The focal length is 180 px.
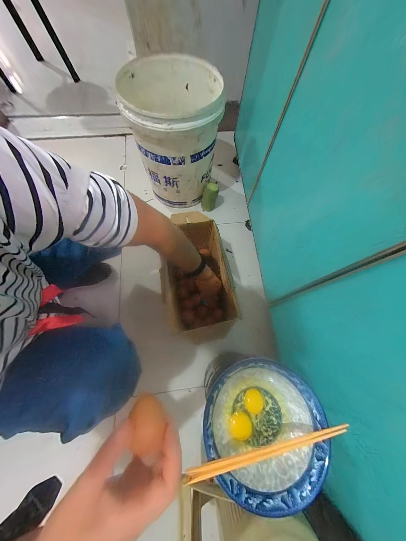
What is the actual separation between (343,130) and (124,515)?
80.3cm

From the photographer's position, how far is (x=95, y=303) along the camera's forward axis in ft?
2.107

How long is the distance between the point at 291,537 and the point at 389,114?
84.8cm

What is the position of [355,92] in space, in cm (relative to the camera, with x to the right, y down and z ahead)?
(35.1, -41.2, 41.0)

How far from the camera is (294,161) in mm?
564

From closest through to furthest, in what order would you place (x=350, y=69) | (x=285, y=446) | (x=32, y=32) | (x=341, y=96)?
(x=285, y=446) < (x=350, y=69) < (x=341, y=96) < (x=32, y=32)

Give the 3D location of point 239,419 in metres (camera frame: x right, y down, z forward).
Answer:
(0.061, 0.252, 0.300)

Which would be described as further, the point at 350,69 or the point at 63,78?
the point at 63,78

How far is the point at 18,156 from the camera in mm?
131

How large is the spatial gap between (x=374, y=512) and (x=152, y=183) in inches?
36.32

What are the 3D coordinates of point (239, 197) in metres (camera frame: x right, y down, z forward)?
(0.166, -0.337, 0.816)

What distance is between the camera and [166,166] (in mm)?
582

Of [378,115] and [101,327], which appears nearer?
[101,327]

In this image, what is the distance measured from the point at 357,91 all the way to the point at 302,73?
6.78 inches

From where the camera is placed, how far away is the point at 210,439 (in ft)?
0.858

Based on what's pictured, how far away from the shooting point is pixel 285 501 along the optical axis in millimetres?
238

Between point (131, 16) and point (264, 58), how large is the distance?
46.2 centimetres

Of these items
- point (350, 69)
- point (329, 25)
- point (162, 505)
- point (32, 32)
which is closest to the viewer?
point (162, 505)

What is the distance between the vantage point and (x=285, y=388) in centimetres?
30.3

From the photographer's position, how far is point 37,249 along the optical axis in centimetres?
19.5

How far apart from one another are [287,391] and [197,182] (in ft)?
2.234

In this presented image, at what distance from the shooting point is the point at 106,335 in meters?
0.364

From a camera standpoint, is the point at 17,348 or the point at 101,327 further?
the point at 101,327
